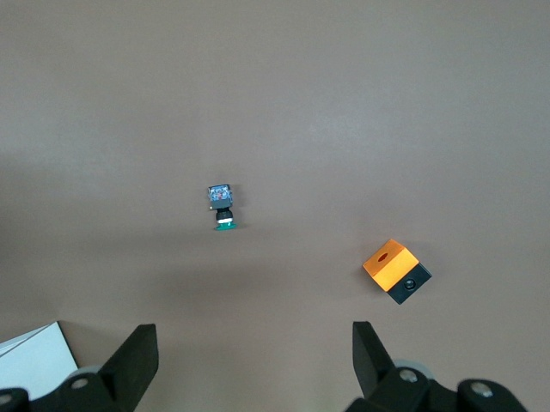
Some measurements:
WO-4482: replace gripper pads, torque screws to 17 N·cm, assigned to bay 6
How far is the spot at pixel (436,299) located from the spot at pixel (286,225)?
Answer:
30.9 centimeters
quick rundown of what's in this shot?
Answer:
A plain grey-beige surface with a small blue, black and green item, an orange and black block, part of a white object at lower left, and two black gripper fingers at the bottom.
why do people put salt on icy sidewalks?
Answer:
Salt lowers the freezing point of water, so the ice melts.
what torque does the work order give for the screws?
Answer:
The work order says 17 N·cm.
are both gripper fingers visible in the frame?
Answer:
Yes, both are in view along the bottom edge.
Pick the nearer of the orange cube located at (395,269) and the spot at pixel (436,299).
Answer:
the orange cube located at (395,269)
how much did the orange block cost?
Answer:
Can't tell from the photo.
